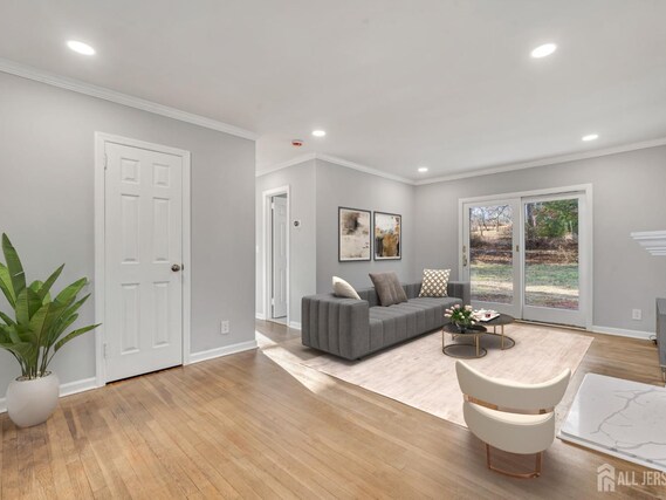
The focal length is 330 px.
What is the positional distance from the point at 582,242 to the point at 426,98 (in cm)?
339

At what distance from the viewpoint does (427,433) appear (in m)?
2.08

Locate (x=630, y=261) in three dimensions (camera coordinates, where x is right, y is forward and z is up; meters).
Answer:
(3.97, 4.17, -0.16)

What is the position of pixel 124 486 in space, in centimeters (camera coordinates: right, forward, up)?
(-106, 171, -121)

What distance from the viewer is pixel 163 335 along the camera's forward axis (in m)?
3.28

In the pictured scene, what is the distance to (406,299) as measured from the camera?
16.1ft

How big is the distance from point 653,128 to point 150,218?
5.56 m

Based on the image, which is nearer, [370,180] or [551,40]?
[551,40]

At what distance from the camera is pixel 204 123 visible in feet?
11.7

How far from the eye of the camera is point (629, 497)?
4.94 feet

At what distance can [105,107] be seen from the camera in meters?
2.98

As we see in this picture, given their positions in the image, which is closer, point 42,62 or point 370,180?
point 42,62

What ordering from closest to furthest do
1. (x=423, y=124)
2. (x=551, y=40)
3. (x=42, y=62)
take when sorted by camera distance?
1. (x=551, y=40)
2. (x=42, y=62)
3. (x=423, y=124)

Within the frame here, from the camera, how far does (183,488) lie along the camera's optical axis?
1.68 metres

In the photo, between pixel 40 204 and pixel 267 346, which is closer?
pixel 40 204

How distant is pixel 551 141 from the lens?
13.4 feet

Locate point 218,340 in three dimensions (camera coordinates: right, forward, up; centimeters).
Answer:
(-127, 368, -100)

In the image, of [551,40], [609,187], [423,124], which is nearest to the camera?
[551,40]

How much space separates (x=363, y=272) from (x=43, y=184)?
3.99 meters

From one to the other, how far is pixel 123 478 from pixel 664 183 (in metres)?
6.07

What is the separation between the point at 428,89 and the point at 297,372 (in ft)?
9.45

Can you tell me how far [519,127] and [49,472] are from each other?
4.86m

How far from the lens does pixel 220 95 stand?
301cm
